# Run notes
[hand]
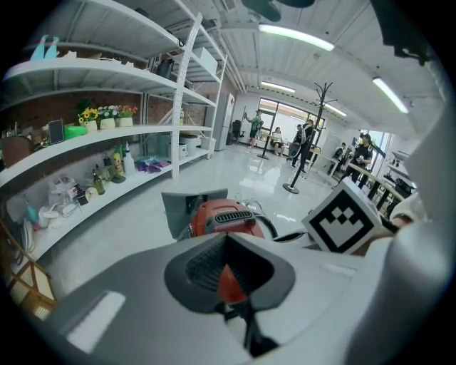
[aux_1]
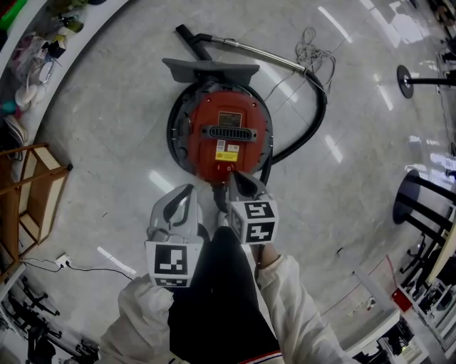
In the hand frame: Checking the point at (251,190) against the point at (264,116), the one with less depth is the point at (251,190).
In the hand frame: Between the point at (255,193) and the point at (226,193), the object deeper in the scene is the point at (255,193).
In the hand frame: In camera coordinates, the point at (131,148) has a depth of 1.04 metres.
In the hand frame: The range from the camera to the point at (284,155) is 4.77 metres.
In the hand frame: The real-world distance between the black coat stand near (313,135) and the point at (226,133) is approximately 2.21 metres.
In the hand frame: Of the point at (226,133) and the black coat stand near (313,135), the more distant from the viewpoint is the point at (226,133).
